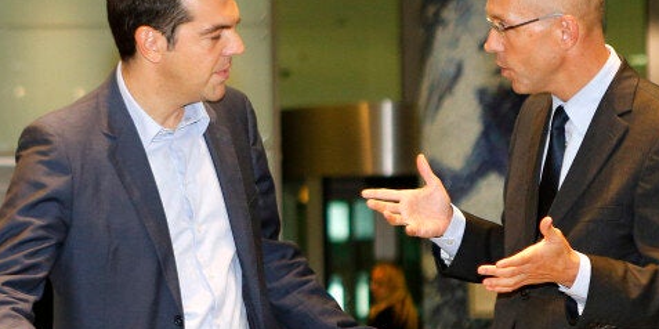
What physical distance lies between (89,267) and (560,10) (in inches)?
54.9

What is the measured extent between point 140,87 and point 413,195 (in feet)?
2.55

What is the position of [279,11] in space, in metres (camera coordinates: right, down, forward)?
(-0.40, -1.23, 10.93)

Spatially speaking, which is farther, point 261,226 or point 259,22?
point 259,22

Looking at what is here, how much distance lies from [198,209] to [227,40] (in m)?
0.45

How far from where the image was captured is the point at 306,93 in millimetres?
10938

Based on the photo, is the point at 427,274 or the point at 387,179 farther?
the point at 387,179

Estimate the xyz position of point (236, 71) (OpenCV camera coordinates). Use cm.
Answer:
(-64, -64, 935)

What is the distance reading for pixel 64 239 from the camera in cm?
320

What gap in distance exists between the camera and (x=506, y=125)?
6981mm

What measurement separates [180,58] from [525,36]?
92 centimetres

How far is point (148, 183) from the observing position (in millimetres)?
3259

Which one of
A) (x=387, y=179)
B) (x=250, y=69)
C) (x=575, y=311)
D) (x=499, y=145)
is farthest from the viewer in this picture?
(x=387, y=179)

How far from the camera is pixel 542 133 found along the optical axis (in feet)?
12.1

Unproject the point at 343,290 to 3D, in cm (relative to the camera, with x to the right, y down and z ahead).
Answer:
(11, 101, 1089)

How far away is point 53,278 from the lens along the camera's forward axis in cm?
326

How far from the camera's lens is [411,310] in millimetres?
9771

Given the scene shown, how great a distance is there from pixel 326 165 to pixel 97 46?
1.95 meters

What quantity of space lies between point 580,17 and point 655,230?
63 centimetres

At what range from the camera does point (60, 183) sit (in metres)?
3.16

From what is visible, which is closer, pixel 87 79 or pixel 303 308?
pixel 303 308

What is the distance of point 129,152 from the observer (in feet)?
10.8

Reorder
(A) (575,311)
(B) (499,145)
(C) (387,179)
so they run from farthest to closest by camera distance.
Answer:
1. (C) (387,179)
2. (B) (499,145)
3. (A) (575,311)
